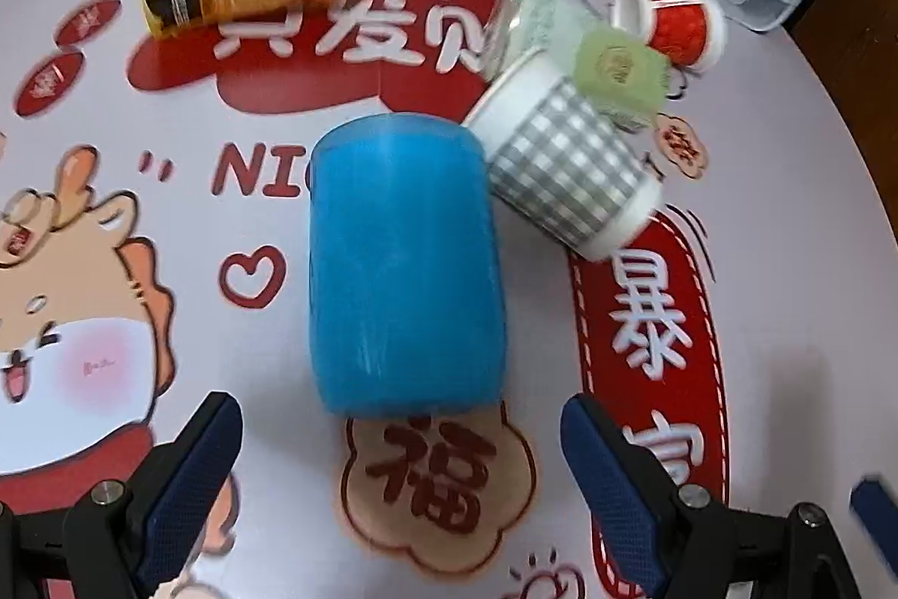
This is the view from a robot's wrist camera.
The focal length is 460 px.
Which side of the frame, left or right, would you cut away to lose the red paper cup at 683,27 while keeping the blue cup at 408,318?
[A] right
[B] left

[A] right

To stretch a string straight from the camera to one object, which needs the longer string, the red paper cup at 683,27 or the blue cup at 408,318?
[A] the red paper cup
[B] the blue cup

[A] the red paper cup

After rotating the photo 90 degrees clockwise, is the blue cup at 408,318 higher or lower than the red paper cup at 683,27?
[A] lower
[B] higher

[B] higher

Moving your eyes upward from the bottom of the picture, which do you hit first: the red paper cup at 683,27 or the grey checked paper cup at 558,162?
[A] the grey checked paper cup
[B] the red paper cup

[A] the grey checked paper cup

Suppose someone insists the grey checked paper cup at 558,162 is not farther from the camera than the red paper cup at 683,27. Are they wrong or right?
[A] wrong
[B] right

[B] right

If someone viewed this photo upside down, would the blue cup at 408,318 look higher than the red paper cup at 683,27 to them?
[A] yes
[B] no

[A] yes

